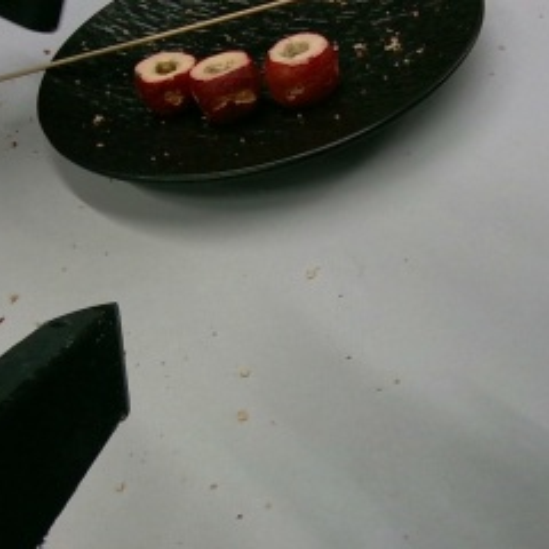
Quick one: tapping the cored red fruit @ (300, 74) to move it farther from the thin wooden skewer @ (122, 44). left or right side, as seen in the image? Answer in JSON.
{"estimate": "left"}
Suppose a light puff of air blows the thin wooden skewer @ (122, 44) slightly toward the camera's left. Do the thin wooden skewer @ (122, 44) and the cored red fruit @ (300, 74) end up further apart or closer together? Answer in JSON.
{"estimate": "further apart"}
